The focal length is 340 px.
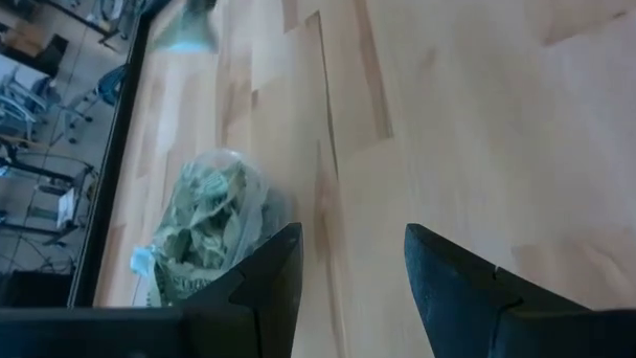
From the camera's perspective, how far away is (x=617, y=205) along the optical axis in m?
0.130

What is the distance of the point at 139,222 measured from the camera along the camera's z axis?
1.271ft

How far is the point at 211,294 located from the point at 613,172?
6.26 inches

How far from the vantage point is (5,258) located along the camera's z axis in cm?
281.0

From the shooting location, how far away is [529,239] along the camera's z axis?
14.6 centimetres

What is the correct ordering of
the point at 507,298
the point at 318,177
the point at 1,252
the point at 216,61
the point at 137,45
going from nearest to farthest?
the point at 507,298 < the point at 318,177 < the point at 216,61 < the point at 137,45 < the point at 1,252

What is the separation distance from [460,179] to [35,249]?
3.562 m

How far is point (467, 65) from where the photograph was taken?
0.190 m

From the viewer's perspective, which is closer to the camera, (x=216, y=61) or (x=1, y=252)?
(x=216, y=61)

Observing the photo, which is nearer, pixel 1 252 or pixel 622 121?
pixel 622 121

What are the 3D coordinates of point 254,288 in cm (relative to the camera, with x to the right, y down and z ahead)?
(-1.2, 2.1, 6.5)

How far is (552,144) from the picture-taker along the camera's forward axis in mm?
151

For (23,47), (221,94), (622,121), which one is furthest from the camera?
(23,47)

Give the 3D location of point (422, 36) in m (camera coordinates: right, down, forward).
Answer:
(0.067, -0.093, 0.218)

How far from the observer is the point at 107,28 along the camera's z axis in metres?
3.629

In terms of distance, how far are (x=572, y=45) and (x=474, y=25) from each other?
2.15 inches

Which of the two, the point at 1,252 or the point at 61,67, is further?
the point at 61,67

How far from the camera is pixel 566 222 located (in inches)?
5.47

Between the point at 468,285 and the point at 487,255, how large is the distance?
100 mm

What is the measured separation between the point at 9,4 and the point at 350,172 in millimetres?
4941

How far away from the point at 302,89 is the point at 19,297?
251.7cm

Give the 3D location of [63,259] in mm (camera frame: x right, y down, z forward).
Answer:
(-1940, 610, 2589)

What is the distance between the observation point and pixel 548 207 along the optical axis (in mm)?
145
